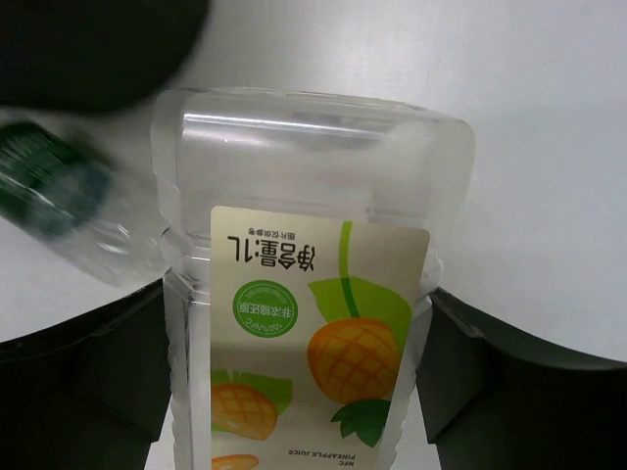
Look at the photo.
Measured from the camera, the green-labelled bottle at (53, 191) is 24cm away.
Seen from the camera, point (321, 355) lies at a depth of 11cm.
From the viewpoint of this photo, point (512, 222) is 26cm away.
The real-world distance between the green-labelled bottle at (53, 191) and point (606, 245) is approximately 36cm.
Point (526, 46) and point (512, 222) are 11cm apart.
